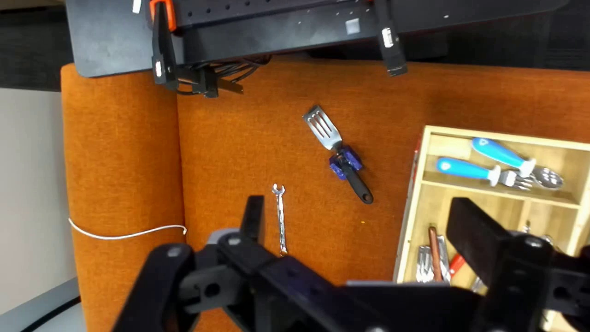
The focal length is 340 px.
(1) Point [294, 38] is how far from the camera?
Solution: Around 14.3 in.
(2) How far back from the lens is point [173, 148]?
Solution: Around 32.1 in.
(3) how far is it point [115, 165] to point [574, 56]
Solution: Around 40.5 in.
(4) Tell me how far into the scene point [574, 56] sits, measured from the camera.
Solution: Around 28.8 in.
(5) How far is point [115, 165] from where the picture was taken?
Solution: Around 29.5 in.
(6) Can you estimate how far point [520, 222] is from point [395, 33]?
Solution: Around 13.7 in.
